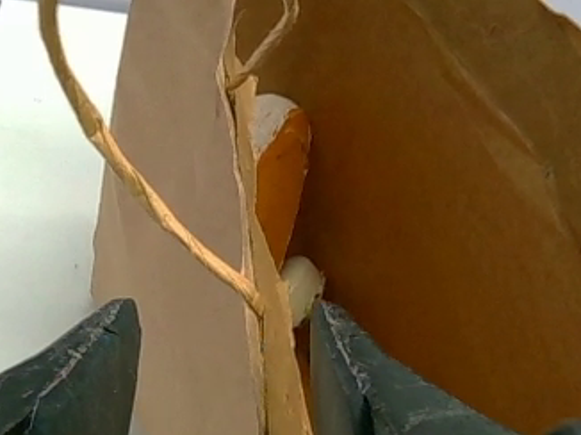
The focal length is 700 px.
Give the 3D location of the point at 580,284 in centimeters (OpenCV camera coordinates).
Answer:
(10.1, 2.3, 24.9)

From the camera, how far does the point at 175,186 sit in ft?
0.796

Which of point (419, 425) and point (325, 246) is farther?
point (325, 246)

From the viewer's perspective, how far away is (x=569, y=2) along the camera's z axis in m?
0.680

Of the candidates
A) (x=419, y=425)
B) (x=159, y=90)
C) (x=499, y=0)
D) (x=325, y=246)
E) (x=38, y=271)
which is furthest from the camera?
(x=38, y=271)

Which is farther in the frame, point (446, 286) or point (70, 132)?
point (70, 132)

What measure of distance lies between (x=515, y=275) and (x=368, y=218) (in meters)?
0.122

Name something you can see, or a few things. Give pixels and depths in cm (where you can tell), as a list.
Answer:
- pale roll [300, 287]
- orange bun [282, 186]: 40.7 cm

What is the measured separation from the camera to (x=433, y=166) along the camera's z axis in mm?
338

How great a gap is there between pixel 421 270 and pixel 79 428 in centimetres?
27.6

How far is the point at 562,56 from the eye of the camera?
0.824 feet

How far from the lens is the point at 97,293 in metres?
0.440

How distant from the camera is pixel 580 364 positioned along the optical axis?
9.98 inches

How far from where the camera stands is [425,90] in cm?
33.3

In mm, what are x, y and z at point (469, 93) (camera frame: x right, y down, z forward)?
(76, -52, 304)

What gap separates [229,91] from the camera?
21.5cm

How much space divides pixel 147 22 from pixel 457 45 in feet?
0.432

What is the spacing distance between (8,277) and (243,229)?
0.335m
